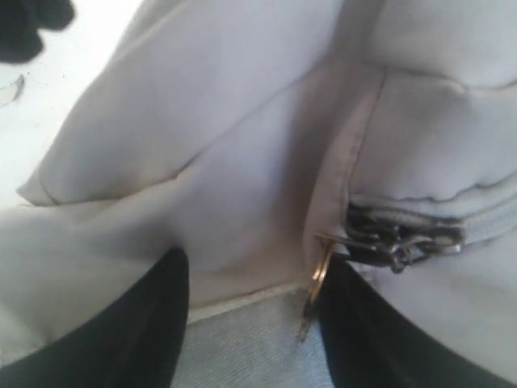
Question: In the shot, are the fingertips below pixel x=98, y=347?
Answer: no

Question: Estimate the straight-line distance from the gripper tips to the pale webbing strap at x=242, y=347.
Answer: 1.9 cm

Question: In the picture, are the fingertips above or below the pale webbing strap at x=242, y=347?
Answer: above

